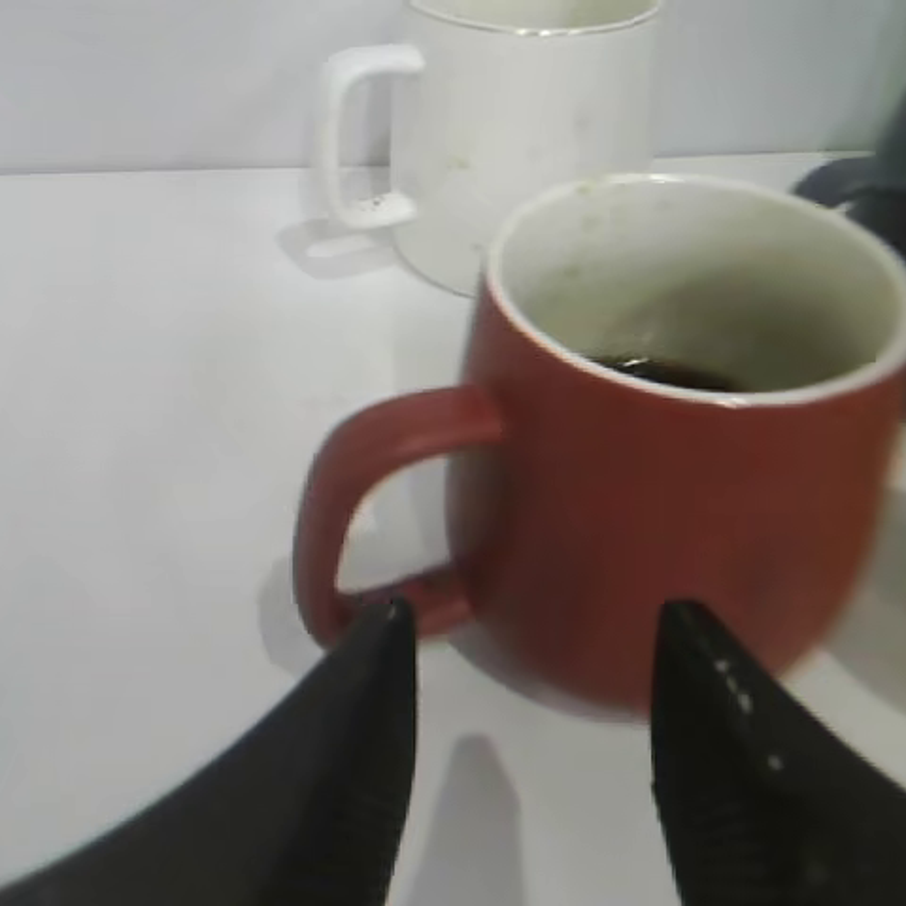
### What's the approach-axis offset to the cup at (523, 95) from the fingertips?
About 18.9 cm, forward only.

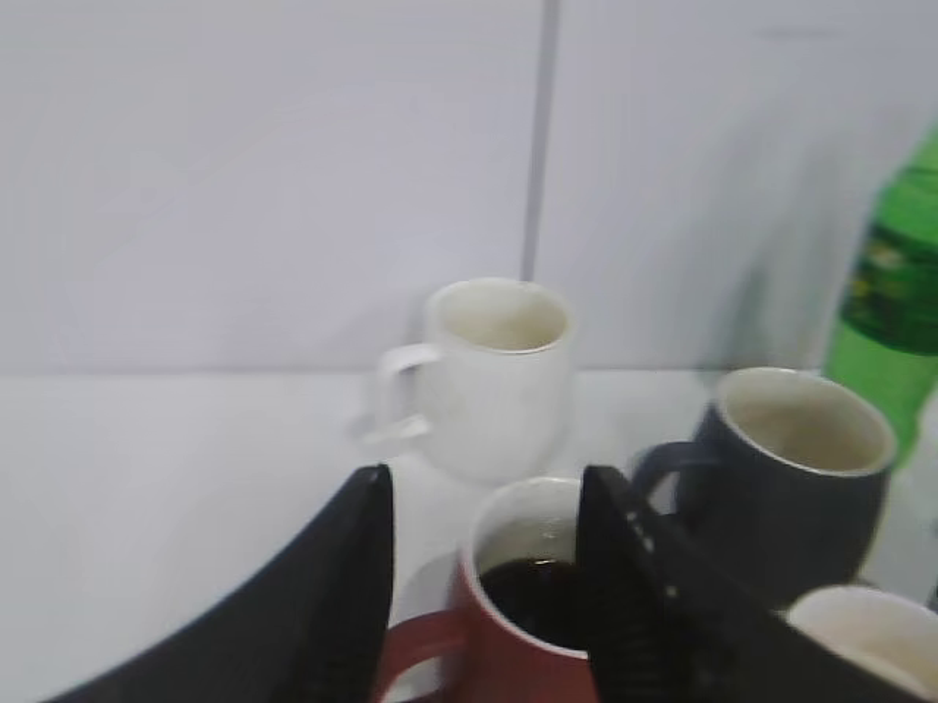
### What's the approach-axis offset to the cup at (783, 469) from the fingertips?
About 16.2 cm, forward only.

